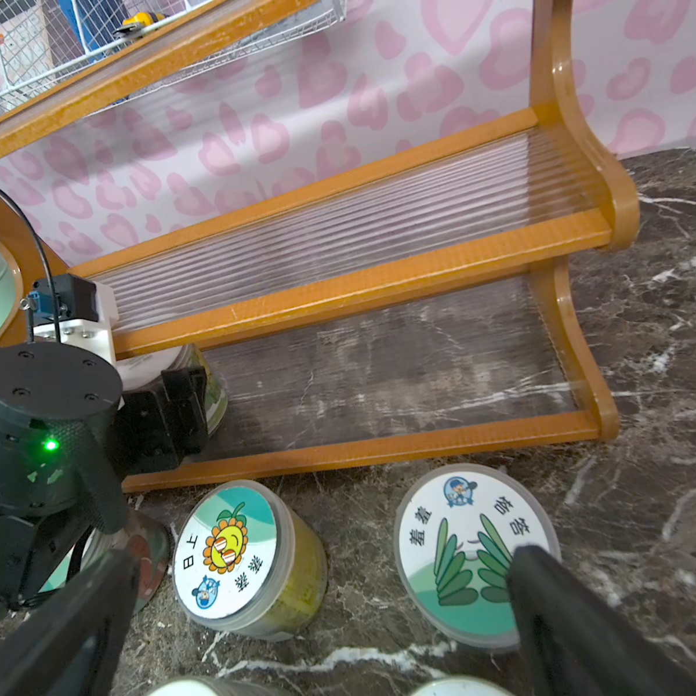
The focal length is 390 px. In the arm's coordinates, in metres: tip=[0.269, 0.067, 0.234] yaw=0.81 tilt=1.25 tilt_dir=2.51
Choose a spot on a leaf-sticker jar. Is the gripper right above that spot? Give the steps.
Leaf-sticker jar: pixel (468, 542)
Going straight down, the gripper lands at: (438, 681)
Gap right in the image ≈ 0.036 m
Gap up in the image ≈ 0.048 m
Image right, in the arm's axes = (cos(yaw), sin(yaw)) = (cos(0.81), sin(0.81)) = (0.689, 0.724)
Image up, in the arm's axes = (-sin(yaw), cos(yaw)) = (-0.724, 0.689)
Move = gap right × image right + gap up × image up = 0.036 × (0.689, 0.724) + 0.048 × (-0.724, 0.689) = (-0.010, 0.059) m
Goal = tip + move = (0.269, 0.067) + (-0.010, 0.059) = (0.259, 0.126) m
Distance to move = √((-0.010)² + 0.059²) = 0.060 m
Lined up (within 0.02 m)? 0.060 ≥ 0.02, so no
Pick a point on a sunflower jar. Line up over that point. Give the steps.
Sunflower jar: pixel (227, 554)
Going straight down, the gripper lands at: (438, 681)
Gap right in the image ≈ -0.114 m
Gap up in the image ≈ 0.056 m
Image right, in the arm's axes = (cos(yaw), sin(yaw)) = (cos(0.81), sin(0.81)) = (0.689, 0.724)
Image up, in the arm's axes = (-sin(yaw), cos(yaw)) = (-0.724, 0.689)
Move = gap right × image right + gap up × image up = -0.114 × (0.689, 0.724) + 0.056 × (-0.724, 0.689) = (-0.119, -0.044) m
Goal = tip + move = (0.269, 0.067) + (-0.119, -0.044) = (0.150, 0.023) m
Distance to move = √((-0.119)² + (-0.044)²) = 0.127 m
Lined up to begin with (within 0.02 m)? 0.127 ≥ 0.02, so no
